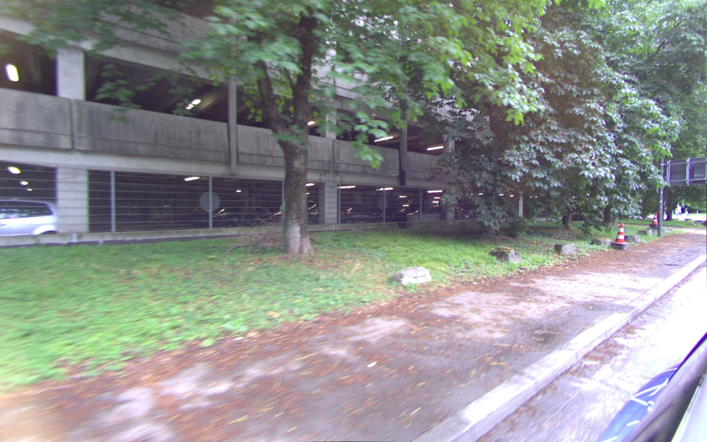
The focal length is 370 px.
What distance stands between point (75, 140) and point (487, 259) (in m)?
10.4

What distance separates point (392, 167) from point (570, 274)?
9.25 metres

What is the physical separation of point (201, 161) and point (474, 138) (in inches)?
323

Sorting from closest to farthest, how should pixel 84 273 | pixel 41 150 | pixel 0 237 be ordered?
pixel 84 273, pixel 0 237, pixel 41 150

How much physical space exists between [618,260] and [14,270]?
13122 mm

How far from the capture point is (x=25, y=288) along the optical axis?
15.0 feet

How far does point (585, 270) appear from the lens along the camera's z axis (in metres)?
8.47

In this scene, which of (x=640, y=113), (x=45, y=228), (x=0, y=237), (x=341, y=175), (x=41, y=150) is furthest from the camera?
(x=341, y=175)

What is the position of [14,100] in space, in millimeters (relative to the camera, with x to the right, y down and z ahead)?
(-7552, -2517, 8246)

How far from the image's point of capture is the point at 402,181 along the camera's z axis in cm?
1656

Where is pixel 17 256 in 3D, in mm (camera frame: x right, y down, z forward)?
(-6070, 710, 6708)

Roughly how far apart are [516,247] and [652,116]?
5401 mm

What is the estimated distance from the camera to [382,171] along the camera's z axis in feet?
51.2

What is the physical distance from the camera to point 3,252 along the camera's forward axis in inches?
283

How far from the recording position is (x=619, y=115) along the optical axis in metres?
10.00

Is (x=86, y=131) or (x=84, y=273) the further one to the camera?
(x=86, y=131)

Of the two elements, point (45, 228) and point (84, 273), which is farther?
point (45, 228)

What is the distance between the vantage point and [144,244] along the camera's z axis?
30.1 ft

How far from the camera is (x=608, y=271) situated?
332 inches

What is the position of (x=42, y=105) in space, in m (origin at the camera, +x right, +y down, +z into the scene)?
(-7.18, -2.50, 8.57)

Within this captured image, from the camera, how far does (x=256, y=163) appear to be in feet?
39.1

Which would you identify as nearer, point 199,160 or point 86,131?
point 86,131

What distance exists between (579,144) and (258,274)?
27.8 ft
